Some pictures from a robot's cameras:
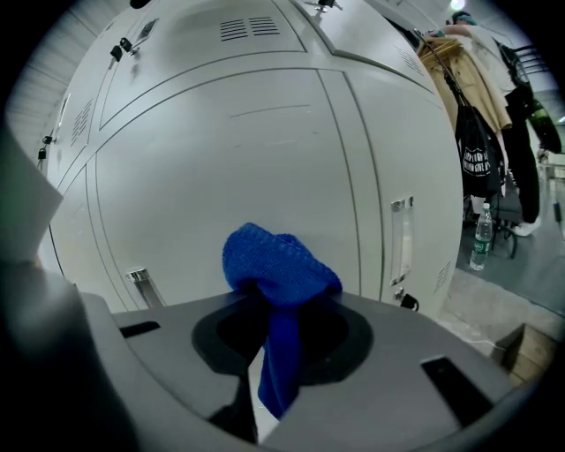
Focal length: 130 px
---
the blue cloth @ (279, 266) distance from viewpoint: 7.3 cm
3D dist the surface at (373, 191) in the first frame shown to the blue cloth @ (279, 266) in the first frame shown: 10.8 cm
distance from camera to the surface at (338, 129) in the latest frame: 9.7 cm
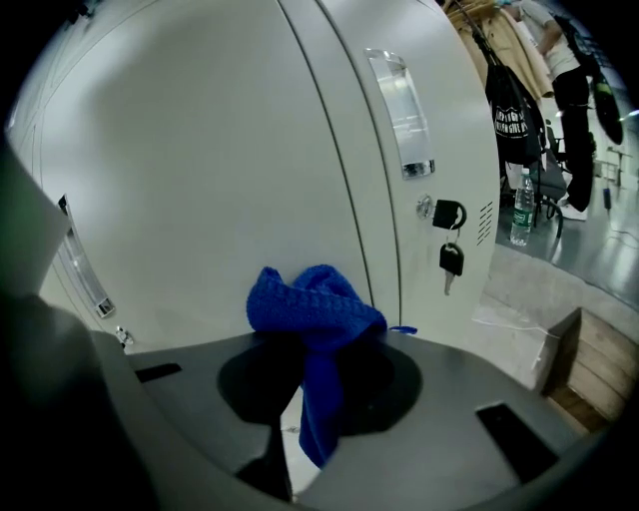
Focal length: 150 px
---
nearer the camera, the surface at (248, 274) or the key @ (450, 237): The surface at (248, 274)
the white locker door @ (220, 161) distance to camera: 6.2 cm
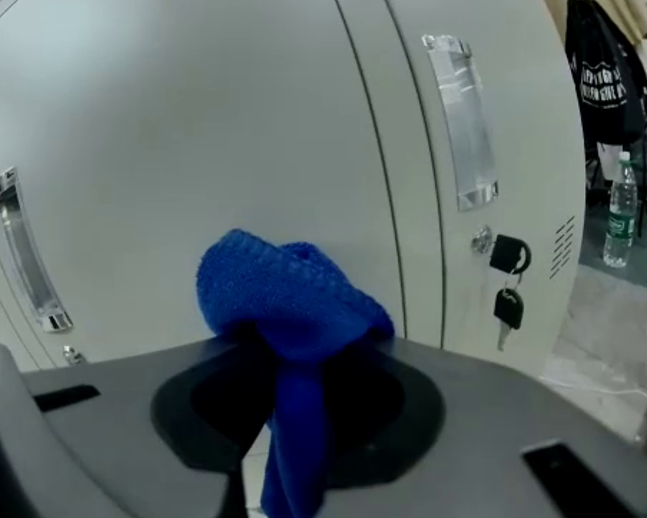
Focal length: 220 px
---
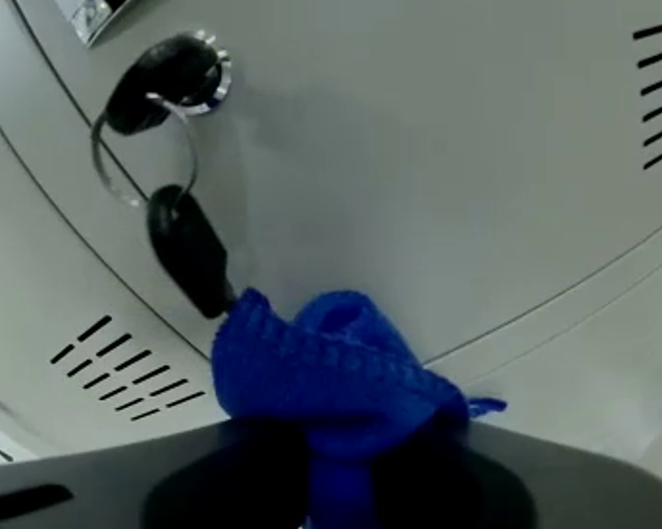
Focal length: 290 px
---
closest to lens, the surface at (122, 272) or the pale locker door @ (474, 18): The pale locker door @ (474, 18)
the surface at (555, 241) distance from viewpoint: 9.8 cm
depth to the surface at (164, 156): 7.3 cm
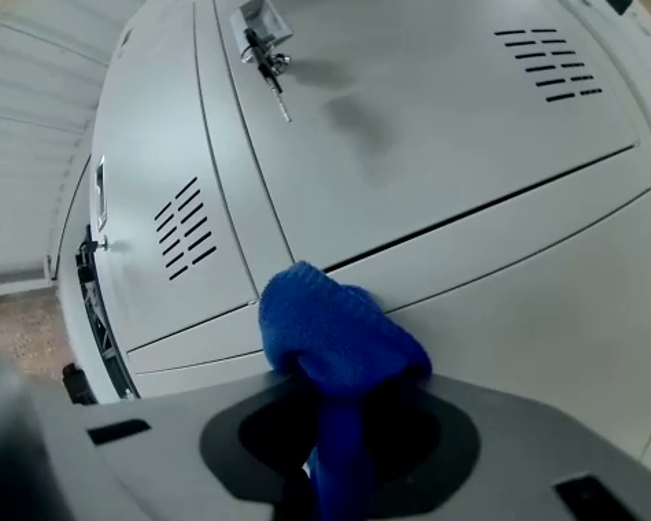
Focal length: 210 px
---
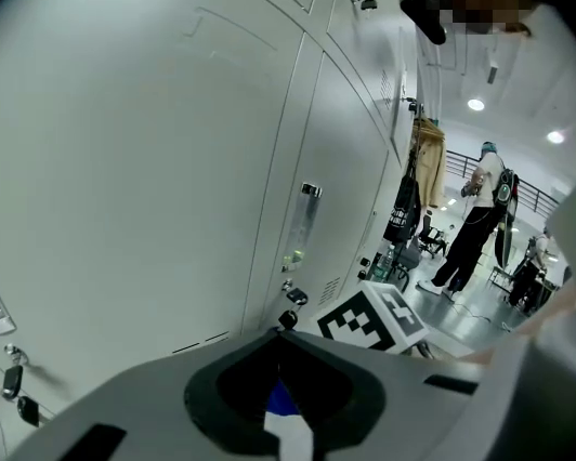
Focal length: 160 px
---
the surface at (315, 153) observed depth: 16.6 cm
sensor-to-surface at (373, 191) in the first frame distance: 11.0 cm
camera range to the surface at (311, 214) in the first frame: 10.5 cm
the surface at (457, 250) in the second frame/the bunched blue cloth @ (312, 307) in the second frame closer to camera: The bunched blue cloth @ (312, 307) in the second frame
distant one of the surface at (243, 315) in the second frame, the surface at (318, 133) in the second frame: The surface at (243, 315) in the second frame
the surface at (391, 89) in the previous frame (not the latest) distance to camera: 9.2 cm
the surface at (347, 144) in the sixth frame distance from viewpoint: 20.5 cm
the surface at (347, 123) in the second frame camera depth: 7.4 cm
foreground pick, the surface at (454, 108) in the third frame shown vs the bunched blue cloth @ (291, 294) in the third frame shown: The bunched blue cloth @ (291, 294) in the third frame shown
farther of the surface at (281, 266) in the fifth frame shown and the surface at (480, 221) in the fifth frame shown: The surface at (281, 266) in the fifth frame shown
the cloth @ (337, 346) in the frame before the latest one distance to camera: 7.6 cm
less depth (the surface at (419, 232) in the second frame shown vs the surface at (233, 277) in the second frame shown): The surface at (233, 277) in the second frame shown
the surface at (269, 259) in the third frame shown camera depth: 7.7 cm
